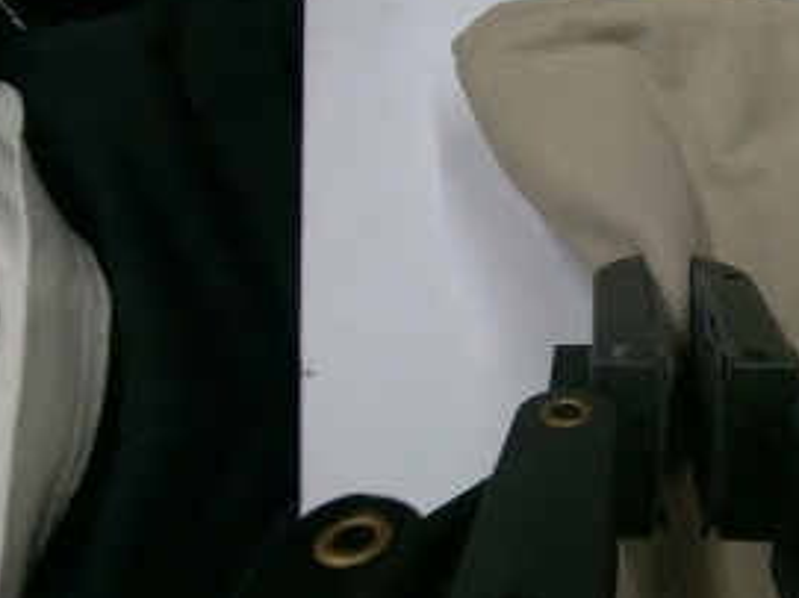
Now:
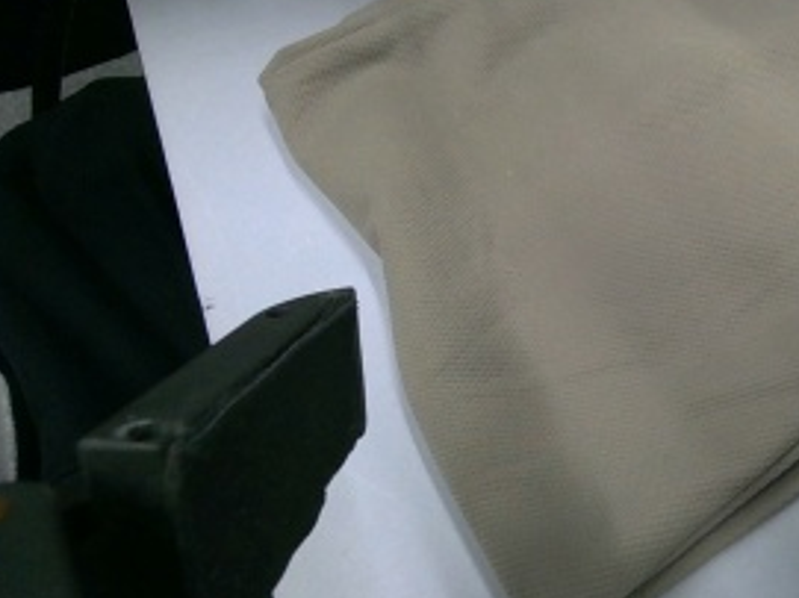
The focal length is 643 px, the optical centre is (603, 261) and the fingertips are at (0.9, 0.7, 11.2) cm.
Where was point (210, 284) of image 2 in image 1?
[317, 343]
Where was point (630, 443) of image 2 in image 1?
out of view
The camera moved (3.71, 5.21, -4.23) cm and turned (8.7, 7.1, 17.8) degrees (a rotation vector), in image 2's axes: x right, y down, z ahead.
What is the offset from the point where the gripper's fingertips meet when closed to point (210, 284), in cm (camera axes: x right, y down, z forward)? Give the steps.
Match in image 1: (317, 343)
Lens distortion: small
Without the rotation = (317, 343) rotated by (-8.7, -7.1, -17.8) degrees = (262, 560)
Shift in y = 560 - 284 = 276 px
Pixels from centre = 560 - 261 = 299 px
Depth = (focal length * move down - pixels from centre * move ahead) / shift = (643 * 5.21 - 299 * (-4.23)) / 276 = (3350.03 - (-1264.77)) / 276 = 4614.8 / 276 = 16.7 cm
Right of the camera = (x - centre x) * depth / focal length = (210 - 603) * 16.7 / 643 = -10.2 cm
Down from the camera = (y - centre y) * depth / focal length = (284 - 261) * 16.7 / 643 = 0.6 cm
Offset = (right, down, depth) - fingertips = (-10.2, 0.6, 16.7) - (0.9, 0.7, 11.2) = (-11.1, -0.1, 5.5) cm
Is that point where the fingertips would close? no
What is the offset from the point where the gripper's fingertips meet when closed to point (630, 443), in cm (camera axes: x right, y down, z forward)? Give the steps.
Match in image 1: out of view, so can't triangulate
Depth by eye: about 13.0 cm
Right of the camera = (x - centre x) * depth / focal length = (630 - 603) * 13.0 / 643 = 0.5 cm
Down from the camera = (y - centre y) * depth / focal length = (443 - 261) * 13.0 / 643 = 3.7 cm
Offset = (right, down, depth) - fingertips = (0.5, 3.7, 13.0) - (0.9, 0.7, 11.2) = (-0.4, 3.0, 1.8) cm
Is that point where the fingertips would close? no
